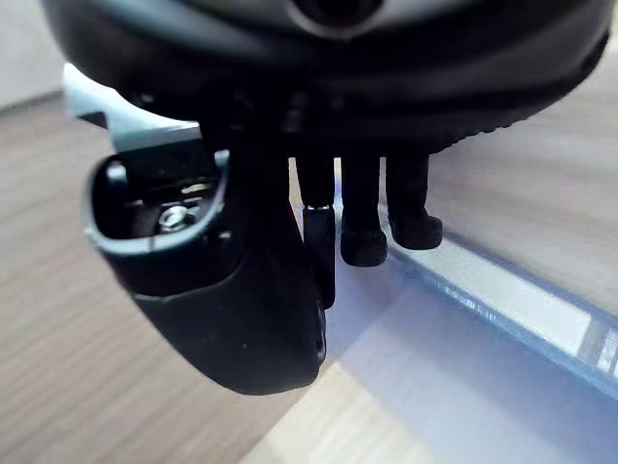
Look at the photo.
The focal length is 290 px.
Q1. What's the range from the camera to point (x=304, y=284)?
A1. Roughly 6.8 centimetres from the viewpoint.

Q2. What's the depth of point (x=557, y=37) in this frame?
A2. 4.3 centimetres or so.

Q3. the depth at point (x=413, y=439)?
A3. Somewhere near 28.5 centimetres.

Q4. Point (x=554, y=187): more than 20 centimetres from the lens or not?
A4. Nope.

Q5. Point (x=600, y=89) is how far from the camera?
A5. Around 9.8 centimetres.

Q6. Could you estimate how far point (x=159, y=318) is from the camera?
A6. It's 5.5 centimetres away.

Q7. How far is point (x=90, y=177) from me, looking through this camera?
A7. It's about 5.1 centimetres away.

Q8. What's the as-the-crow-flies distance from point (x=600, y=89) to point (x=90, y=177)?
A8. Somewhere around 15.1 centimetres.

